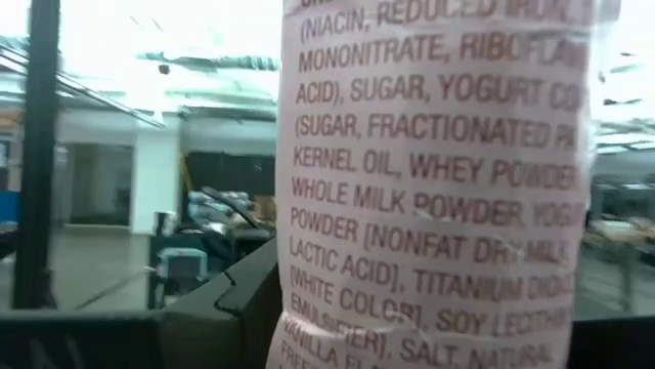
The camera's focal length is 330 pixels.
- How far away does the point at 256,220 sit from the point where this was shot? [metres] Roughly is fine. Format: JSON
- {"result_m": 3.0}
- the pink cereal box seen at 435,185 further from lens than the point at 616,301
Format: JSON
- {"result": false}
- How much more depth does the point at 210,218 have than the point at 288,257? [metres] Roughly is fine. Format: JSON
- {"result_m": 2.9}
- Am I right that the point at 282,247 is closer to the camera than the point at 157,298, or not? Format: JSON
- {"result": true}
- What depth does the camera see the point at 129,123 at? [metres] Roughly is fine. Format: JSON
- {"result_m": 4.6}
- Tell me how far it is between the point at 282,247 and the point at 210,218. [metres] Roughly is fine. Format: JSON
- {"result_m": 3.0}
